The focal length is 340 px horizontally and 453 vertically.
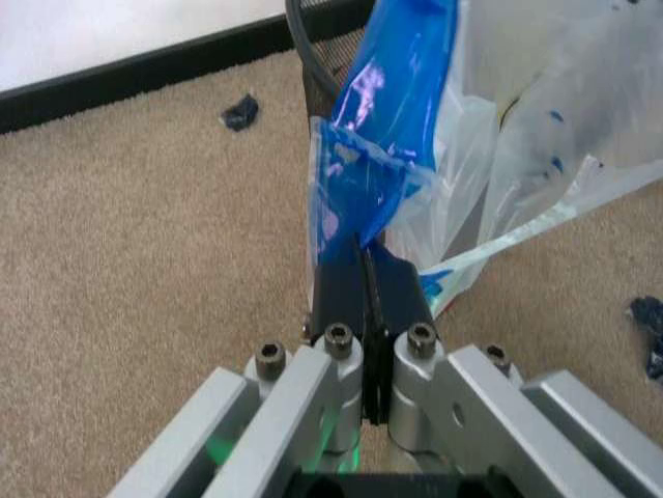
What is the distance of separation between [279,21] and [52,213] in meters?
0.397

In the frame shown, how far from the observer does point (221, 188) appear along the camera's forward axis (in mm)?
487

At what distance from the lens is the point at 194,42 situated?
0.525 metres

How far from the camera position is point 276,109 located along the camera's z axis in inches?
21.35

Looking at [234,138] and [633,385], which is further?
[234,138]

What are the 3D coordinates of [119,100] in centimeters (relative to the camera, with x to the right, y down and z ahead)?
(-33.4, -18.3, 53.8)

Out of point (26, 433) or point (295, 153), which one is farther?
point (295, 153)

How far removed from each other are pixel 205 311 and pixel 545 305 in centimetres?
42.7

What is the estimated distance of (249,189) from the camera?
1.599 ft

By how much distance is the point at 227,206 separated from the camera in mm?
476

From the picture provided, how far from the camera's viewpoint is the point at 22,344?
0.397m

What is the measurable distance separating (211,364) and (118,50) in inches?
15.00

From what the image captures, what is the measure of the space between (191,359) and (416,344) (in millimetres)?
365

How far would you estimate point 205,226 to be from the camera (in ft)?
1.520

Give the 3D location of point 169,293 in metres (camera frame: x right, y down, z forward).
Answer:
(-0.201, 0.039, 0.426)

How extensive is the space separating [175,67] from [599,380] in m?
0.670

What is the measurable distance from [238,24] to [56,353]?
42.3 cm

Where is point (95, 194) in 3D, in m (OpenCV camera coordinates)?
(-0.332, -0.062, 0.480)

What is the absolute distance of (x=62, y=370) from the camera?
38.6cm

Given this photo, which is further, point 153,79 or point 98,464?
point 153,79

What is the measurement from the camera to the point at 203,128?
0.526 metres
